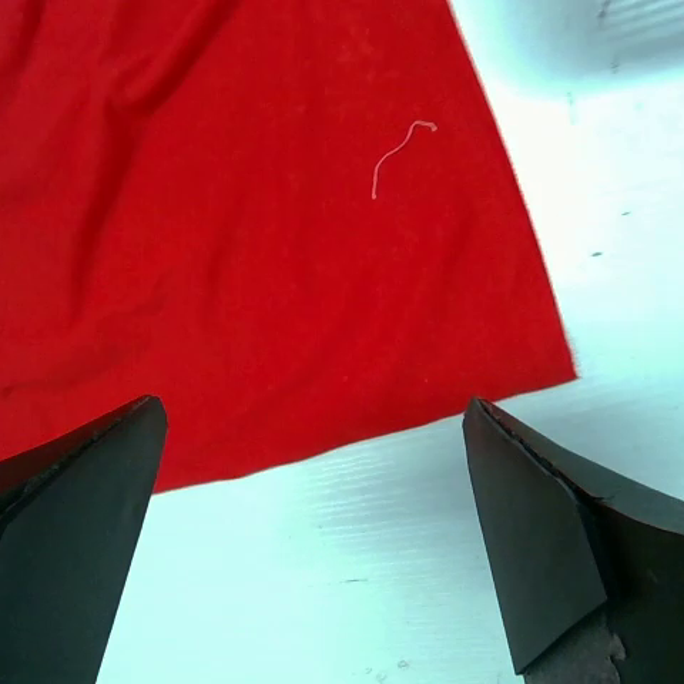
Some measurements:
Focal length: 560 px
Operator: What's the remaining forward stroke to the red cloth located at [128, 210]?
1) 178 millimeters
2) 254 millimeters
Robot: 1
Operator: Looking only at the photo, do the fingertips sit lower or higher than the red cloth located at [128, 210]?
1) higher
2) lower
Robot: 2
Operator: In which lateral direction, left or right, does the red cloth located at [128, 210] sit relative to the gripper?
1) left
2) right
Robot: 1
